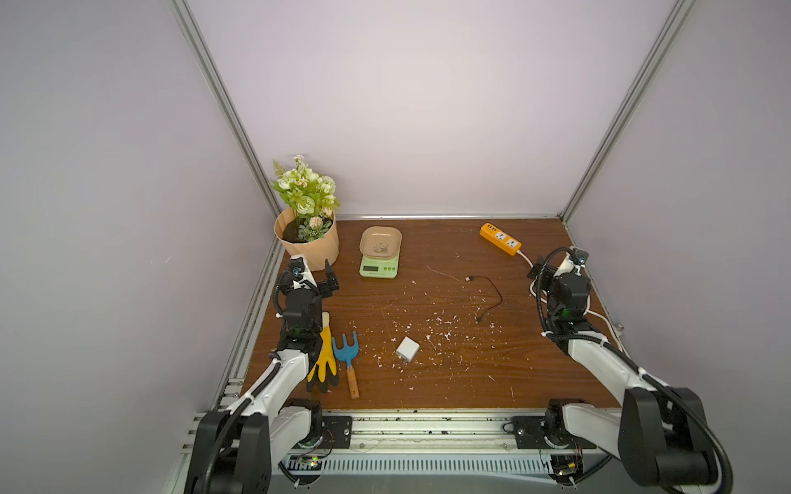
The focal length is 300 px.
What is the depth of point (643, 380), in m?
0.458
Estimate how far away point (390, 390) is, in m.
0.819
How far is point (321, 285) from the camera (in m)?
0.744
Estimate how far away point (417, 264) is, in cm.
108.4
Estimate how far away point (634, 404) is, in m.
0.423
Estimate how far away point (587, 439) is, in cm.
57.8
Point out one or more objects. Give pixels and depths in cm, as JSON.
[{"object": "blue garden fork", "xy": [346, 351], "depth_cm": 87.2}, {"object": "green white artificial flowers", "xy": [312, 201], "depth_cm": 91.4}, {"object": "green electronic scale", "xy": [371, 267], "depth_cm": 106.3}, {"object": "beige panda bowl", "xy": [376, 242], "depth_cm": 110.3}]
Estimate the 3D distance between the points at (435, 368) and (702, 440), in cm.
55.4
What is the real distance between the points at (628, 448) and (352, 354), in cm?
64.7
